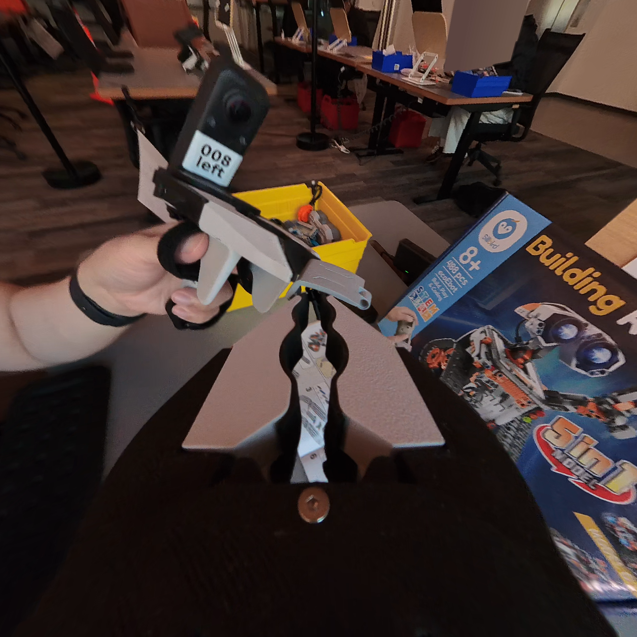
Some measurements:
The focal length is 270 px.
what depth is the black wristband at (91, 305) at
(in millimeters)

I'd estimate 241 millimeters.

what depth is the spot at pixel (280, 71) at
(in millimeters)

I'd estimate 4479 millimeters.

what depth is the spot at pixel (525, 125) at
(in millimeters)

I'd estimate 2232 millimeters.

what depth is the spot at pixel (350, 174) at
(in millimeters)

I'd estimate 2585 millimeters.

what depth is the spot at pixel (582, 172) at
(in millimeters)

I'd estimate 2915 millimeters.

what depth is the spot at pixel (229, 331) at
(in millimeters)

I'd estimate 426 millimeters.

